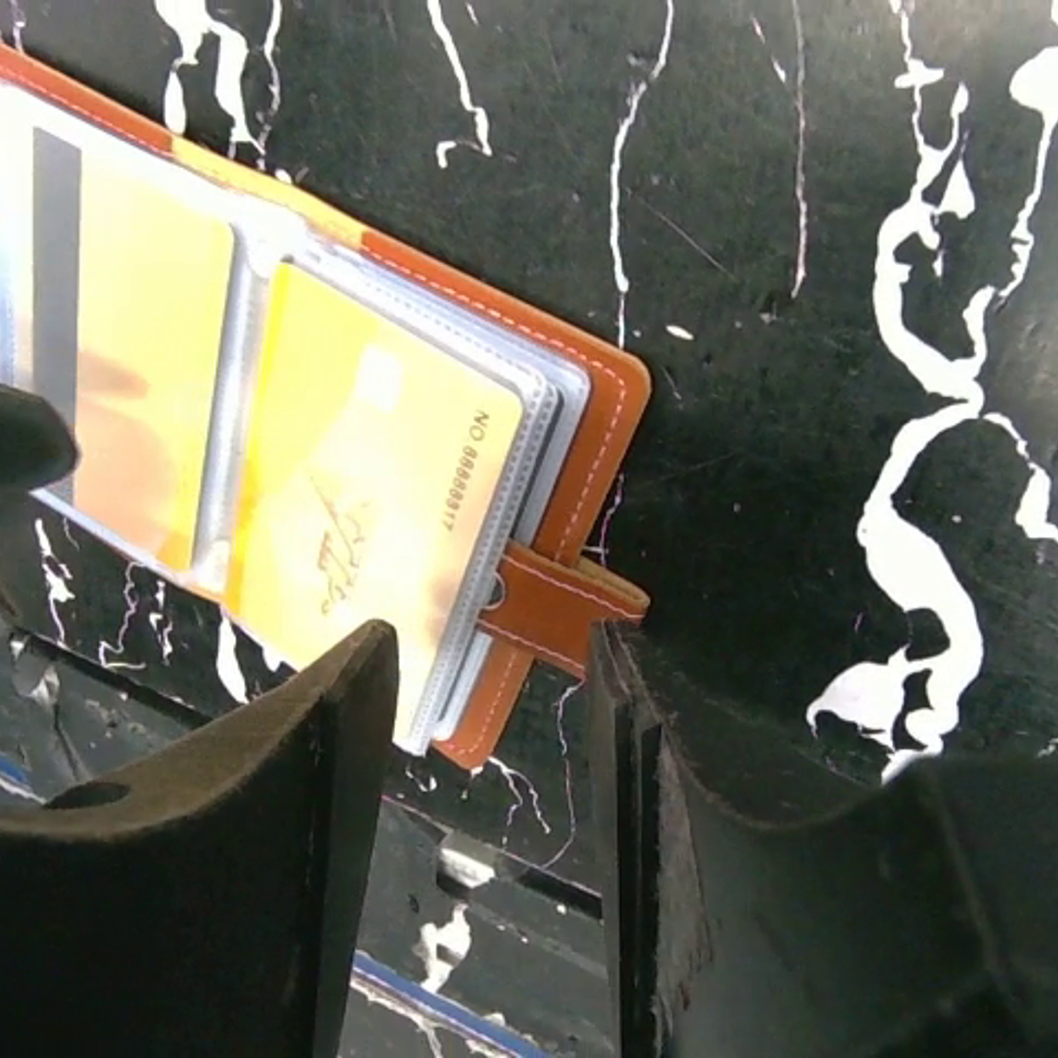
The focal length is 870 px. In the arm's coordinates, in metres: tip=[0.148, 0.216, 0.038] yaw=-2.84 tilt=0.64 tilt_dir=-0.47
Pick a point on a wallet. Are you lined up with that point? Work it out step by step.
Wallet: pixel (307, 406)
Spot straight below the gripper: (538, 588)
Error right in the picture ≈ -0.046 m
Error up in the picture ≈ 0.030 m
Picture right, in the arm's axes = (cos(yaw), sin(yaw)) = (cos(-2.84), sin(-2.84)) = (-0.955, -0.297)
Picture up, in the arm's axes = (-sin(yaw), cos(yaw)) = (0.297, -0.955)
Move = error right × picture right + error up × picture up = -0.046 × (-0.955, -0.297) + 0.030 × (0.297, -0.955) = (0.053, -0.015) m
Goal = tip + move = (0.148, 0.216) + (0.053, -0.015) = (0.201, 0.201) m
Length of the move = √(0.053² + (-0.015)²) = 0.055 m
Lined up (within 0.02 m)? 0.055 ≥ 0.02, so no
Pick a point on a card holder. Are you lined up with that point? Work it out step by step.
Card holder: pixel (552, 589)
Spot straight below the gripper: (538, 588)
Error right in the picture ≈ 0.003 m
Error up in the picture ≈ -0.001 m
Picture right, in the arm's axes = (cos(yaw), sin(yaw)) = (cos(-2.84), sin(-2.84)) = (-0.955, -0.297)
Picture up, in the arm's axes = (-sin(yaw), cos(yaw)) = (0.297, -0.955)
Move = error right × picture right + error up × picture up = 0.003 × (-0.955, -0.297) + (-0.001) × (0.297, -0.955) = (-0.003, 0.000) m
Goal = tip + move = (0.148, 0.216) + (-0.003, 0.000) = (0.145, 0.216) m
Length of the move = √((-0.003)² + 0.000²) = 0.003 m
Lined up (within 0.02 m)? 0.003 < 0.02, so yes
